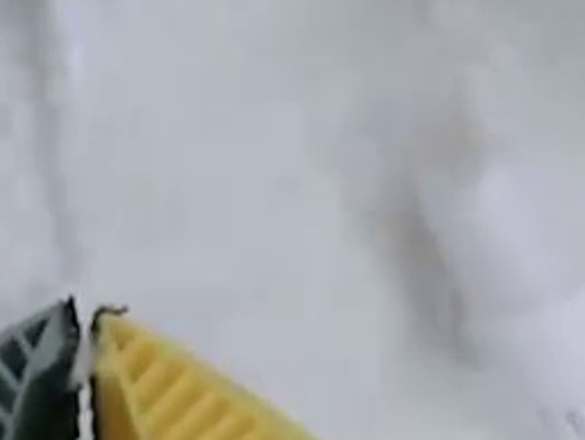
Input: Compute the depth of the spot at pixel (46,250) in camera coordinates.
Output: Around 17 centimeters.
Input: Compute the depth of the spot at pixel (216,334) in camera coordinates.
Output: Around 18 centimeters.
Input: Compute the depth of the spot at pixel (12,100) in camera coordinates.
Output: Around 16 centimeters.
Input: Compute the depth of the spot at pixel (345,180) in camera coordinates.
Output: Around 17 centimeters.
